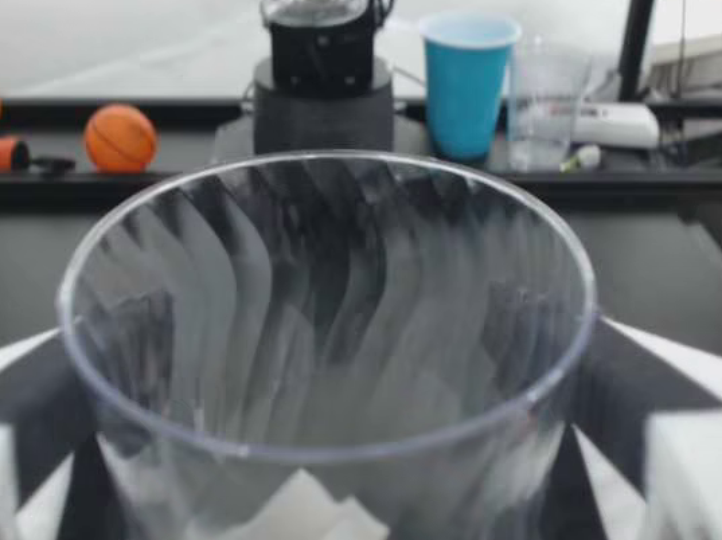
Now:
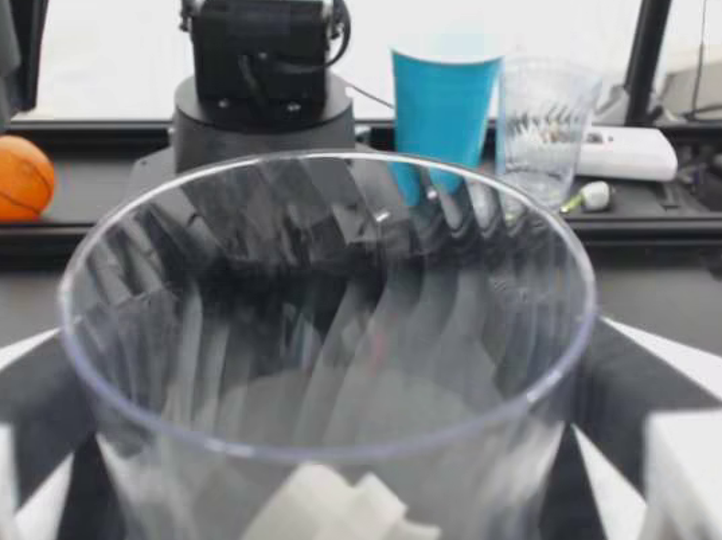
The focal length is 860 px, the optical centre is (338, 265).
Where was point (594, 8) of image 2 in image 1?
[594, 6]
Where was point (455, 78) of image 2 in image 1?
[474, 61]
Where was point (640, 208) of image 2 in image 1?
[626, 167]
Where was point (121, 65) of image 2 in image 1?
[195, 54]
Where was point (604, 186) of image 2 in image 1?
[596, 149]
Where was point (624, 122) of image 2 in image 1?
[617, 99]
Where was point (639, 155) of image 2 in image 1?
[628, 127]
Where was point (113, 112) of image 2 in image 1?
[190, 92]
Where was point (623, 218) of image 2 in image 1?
[610, 173]
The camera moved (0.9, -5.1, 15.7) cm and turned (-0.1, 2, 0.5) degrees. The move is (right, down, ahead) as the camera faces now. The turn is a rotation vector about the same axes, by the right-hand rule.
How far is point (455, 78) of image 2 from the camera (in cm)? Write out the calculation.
In image 1: (474, 61)
Lens distortion: small
Without the rotation = (474, 61) rotated by (0.1, -2, -0.5) degrees = (442, 59)
Disparity in y = 59 - 78 = -19 px
Pixels from centre = 59 - 265 = -206 px
Depth = (focal length × move down - pixels from centre × move ahead) / disparity = (860 × (-5.1) - (-206) × 15.7) / (-19) = (-4386 - (-3234.2)) / (-19) = -1151.8 / (-19) = 60.6 cm
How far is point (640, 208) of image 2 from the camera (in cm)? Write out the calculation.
In image 1: (626, 167)
Lens distortion: small
Without the rotation = (626, 167) rotated by (0.1, -2, -0.5) degrees = (592, 164)
Disparity in x = 592 - 640 = -48 px
Pixels from centre = 592 - 338 = 254 px
Depth = (focal length × move right - pixels from centre × move ahead) / disparity = (860 × 0.9 - 254 × 15.7) / (-48) = (774 - 3987.8) / (-48) = -3213.8 / (-48) = 67.0 cm
